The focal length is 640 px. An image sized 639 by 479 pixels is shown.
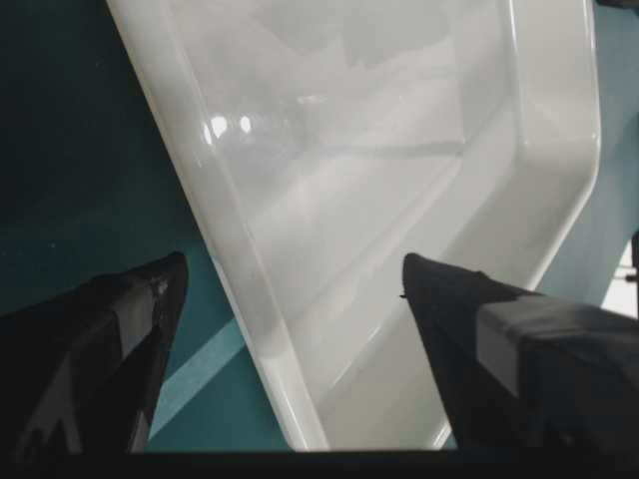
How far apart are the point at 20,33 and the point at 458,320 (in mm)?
109

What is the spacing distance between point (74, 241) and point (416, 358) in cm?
15.5

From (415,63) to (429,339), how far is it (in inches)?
5.73

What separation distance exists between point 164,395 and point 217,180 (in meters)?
0.074

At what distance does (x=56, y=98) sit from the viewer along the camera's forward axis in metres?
0.142

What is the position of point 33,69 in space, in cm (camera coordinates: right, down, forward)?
(-6.0, -3.6, 13.7)

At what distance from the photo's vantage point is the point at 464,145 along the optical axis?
0.991ft

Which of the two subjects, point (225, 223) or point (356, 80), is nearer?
point (225, 223)

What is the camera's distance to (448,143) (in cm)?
28.9

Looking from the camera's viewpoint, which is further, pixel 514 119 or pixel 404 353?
pixel 514 119

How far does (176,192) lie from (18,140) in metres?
0.045

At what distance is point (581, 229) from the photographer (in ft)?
1.533

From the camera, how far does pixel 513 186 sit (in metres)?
0.342

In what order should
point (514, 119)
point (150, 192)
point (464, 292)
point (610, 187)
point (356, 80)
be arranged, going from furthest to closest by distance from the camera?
1. point (610, 187)
2. point (514, 119)
3. point (356, 80)
4. point (150, 192)
5. point (464, 292)

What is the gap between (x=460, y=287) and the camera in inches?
4.91

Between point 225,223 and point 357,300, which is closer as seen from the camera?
point 225,223

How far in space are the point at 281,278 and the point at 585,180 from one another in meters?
0.215

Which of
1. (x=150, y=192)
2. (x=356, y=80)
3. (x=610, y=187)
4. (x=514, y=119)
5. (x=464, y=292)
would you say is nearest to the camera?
(x=464, y=292)

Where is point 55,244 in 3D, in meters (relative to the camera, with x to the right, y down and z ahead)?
(-0.058, 0.002, 0.146)

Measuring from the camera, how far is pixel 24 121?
5.40 inches

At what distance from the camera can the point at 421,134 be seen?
0.269 metres

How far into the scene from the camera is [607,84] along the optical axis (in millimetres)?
472

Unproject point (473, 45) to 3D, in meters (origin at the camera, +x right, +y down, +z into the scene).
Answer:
(0.078, -0.089, 0.297)
